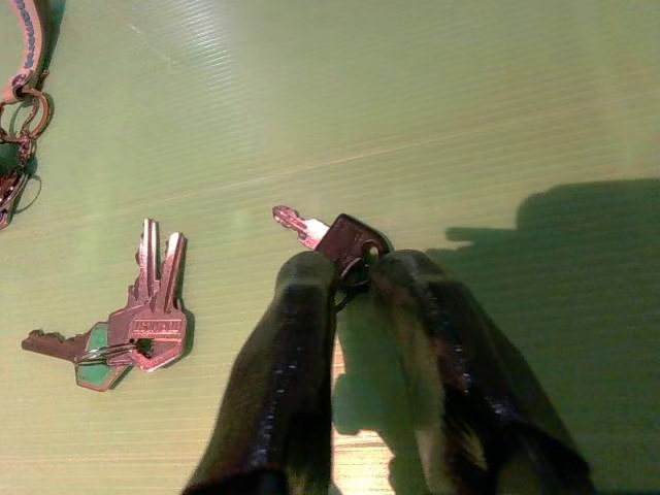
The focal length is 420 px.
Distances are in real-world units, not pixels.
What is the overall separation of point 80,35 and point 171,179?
0.11 m

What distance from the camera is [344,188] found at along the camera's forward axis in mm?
133

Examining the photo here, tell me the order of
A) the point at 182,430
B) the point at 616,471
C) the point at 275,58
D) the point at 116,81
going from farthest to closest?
the point at 116,81 → the point at 275,58 → the point at 182,430 → the point at 616,471

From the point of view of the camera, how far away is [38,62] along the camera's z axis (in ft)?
0.66

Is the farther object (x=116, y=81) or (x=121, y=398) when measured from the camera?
(x=116, y=81)

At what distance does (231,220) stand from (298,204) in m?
0.03

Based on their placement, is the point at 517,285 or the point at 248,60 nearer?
the point at 517,285

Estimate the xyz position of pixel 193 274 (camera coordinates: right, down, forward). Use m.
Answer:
(-0.048, 0.009, 0.142)

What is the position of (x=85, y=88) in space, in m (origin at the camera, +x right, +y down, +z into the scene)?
(-0.115, -0.074, 0.190)

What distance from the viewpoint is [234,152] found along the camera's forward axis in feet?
0.50

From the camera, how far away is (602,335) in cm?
10.1

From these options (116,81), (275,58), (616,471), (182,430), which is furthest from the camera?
(116,81)

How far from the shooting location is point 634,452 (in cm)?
9.2

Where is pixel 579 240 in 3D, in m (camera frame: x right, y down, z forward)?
(0.065, -0.002, 0.109)

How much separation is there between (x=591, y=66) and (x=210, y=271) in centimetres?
13.3

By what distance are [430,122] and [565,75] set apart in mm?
41

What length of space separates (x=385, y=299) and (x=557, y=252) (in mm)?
48

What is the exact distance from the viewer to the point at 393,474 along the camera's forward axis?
0.10 m

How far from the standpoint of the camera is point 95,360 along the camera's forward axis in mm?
139

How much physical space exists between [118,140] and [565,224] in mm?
169

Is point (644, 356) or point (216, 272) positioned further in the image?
point (216, 272)

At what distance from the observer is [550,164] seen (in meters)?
0.12

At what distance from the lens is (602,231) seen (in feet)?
0.35
